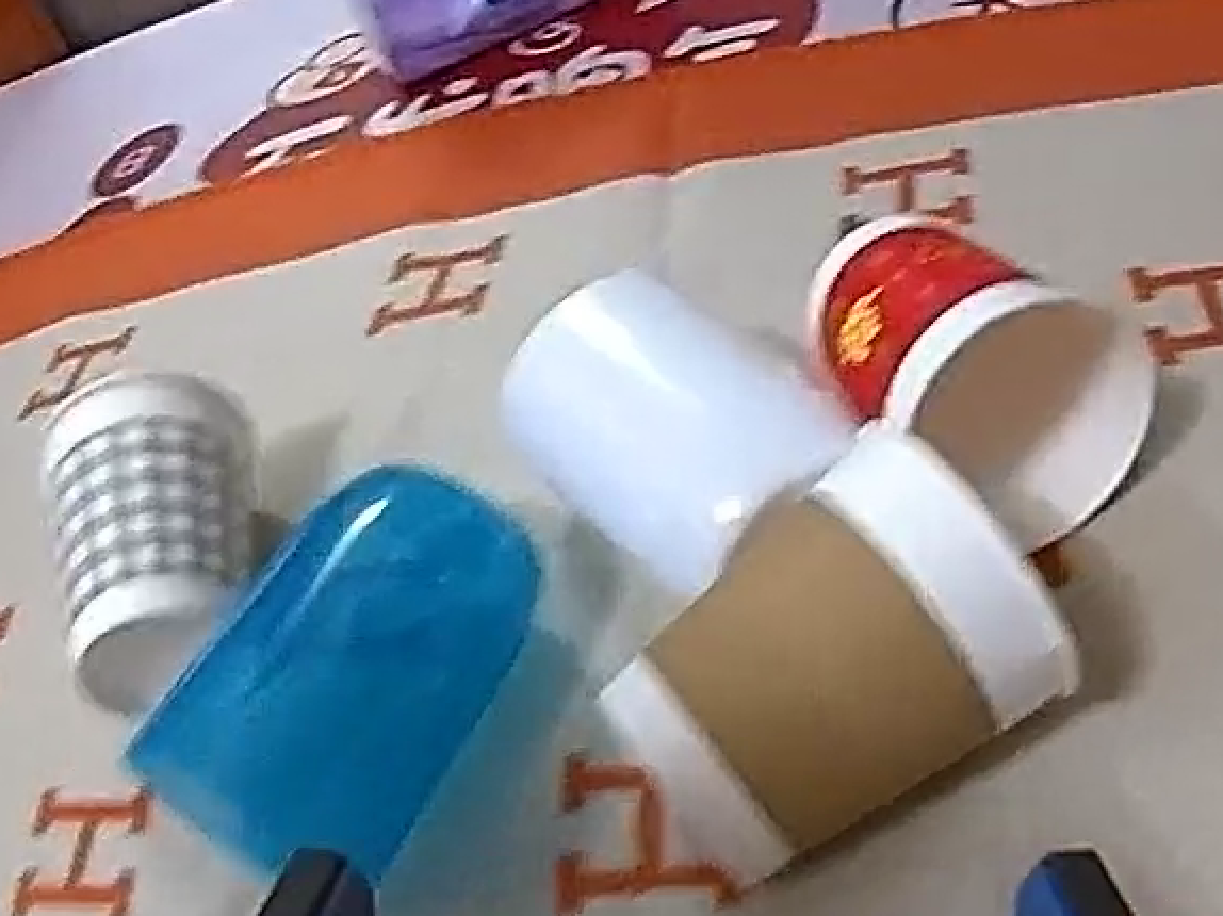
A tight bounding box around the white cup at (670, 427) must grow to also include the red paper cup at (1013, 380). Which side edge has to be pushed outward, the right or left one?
Right.
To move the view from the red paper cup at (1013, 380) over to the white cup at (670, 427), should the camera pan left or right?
Left.
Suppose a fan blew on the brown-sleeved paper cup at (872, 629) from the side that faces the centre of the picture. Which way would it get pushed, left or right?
Right.
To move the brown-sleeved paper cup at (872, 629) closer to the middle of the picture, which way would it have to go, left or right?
Left.
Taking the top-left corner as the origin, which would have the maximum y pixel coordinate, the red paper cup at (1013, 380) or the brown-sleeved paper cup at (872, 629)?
The brown-sleeved paper cup.
